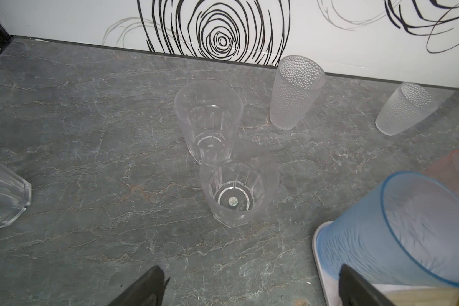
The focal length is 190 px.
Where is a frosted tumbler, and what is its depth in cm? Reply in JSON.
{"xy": [300, 76], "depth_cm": 30.5}
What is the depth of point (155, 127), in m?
0.309
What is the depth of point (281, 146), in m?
0.336
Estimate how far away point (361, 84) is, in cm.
47.4
